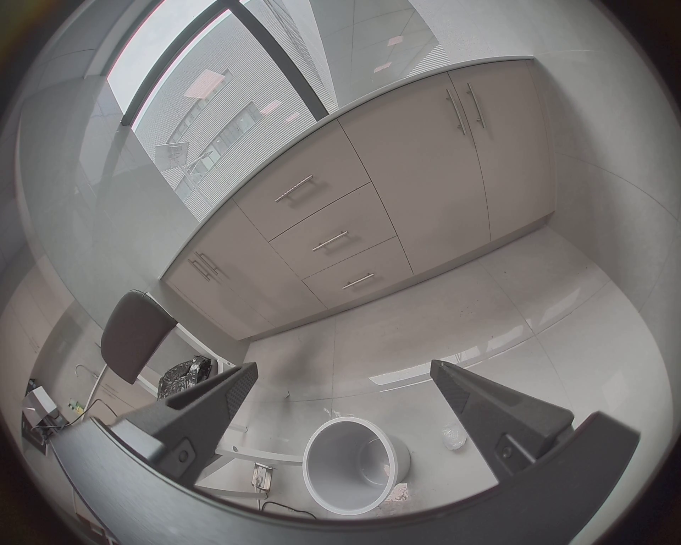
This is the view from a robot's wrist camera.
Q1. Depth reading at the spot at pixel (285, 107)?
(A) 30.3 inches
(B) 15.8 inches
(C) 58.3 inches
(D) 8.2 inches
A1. A

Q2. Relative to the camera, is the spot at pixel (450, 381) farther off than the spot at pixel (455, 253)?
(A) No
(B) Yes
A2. A

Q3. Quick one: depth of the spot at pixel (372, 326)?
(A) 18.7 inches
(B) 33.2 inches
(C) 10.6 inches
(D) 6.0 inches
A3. B

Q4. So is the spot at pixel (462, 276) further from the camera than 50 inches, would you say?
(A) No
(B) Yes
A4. A

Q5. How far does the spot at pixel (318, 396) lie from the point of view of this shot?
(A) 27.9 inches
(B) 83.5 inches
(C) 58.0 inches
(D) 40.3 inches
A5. A

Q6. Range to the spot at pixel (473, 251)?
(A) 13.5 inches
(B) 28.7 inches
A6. B

